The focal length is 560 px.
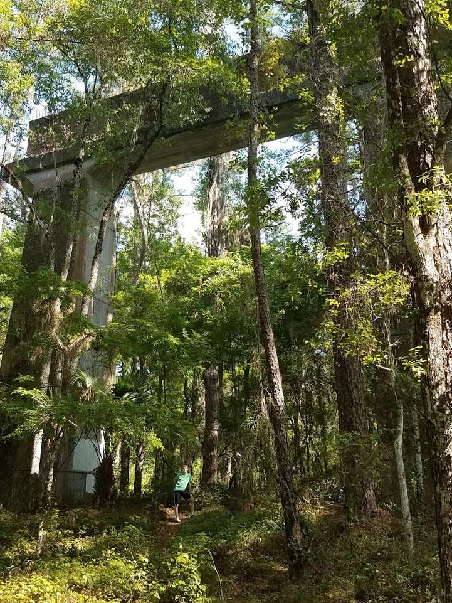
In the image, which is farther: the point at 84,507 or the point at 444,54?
the point at 84,507

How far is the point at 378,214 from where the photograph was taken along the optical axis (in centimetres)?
888

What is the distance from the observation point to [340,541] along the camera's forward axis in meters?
8.40

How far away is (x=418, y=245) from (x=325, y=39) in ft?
14.2

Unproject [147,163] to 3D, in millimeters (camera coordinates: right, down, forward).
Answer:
(-2131, -3721, 15345)

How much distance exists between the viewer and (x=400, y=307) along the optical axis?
8.56 metres

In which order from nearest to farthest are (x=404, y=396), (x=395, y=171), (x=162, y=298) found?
(x=395, y=171), (x=404, y=396), (x=162, y=298)

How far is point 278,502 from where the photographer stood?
11073mm

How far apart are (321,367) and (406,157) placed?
28.5ft

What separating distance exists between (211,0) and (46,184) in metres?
6.04

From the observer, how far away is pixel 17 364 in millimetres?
12560

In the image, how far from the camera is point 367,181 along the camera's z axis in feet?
23.0

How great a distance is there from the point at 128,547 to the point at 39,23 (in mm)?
10709

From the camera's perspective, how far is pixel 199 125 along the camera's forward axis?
14086mm

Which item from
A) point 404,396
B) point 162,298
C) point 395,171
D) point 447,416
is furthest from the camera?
point 162,298

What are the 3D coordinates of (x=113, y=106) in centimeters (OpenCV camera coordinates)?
(-273, -471, 1376)

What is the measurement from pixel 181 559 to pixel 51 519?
14.4 feet

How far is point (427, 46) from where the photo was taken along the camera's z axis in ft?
18.6

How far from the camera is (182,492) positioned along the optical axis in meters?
12.3

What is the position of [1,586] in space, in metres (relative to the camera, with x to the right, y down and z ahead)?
(-2.53, 3.21, 6.13)

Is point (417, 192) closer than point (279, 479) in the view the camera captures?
Yes

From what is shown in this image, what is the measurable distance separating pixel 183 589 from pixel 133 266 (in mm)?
16245

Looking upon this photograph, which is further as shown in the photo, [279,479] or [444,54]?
[279,479]
